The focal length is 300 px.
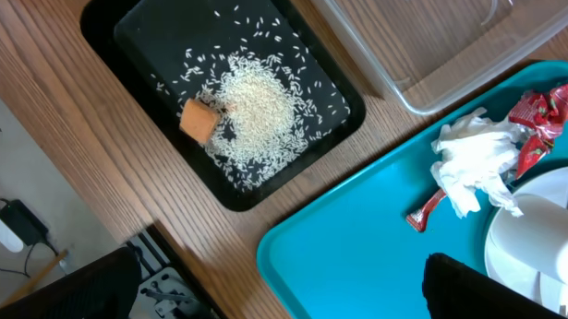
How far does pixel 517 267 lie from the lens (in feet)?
1.147

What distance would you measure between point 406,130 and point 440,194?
81 mm

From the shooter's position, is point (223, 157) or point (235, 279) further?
point (235, 279)

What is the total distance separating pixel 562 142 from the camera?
0.327m

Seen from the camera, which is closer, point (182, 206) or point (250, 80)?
point (250, 80)

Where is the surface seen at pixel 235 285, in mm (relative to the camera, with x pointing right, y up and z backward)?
(-62, -163, -388)

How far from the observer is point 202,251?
1.255 ft

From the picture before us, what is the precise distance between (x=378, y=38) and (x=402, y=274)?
28.0cm

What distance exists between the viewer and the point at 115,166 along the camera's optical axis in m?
0.370

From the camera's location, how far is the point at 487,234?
0.340 meters

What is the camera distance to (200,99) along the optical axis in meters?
0.344

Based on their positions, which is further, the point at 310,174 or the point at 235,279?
the point at 235,279

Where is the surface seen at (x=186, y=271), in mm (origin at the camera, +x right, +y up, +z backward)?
(-128, -146, -389)

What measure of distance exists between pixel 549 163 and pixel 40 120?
23.62 inches

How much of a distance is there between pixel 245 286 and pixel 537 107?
1.215 feet

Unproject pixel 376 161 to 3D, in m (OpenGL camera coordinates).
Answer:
(0.102, -0.003, -0.333)

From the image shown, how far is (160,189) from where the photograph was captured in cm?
37.1

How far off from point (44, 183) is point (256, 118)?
1348mm

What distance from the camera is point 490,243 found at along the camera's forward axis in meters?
0.345

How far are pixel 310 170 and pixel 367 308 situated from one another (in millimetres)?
193

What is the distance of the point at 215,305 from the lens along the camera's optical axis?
0.396 meters
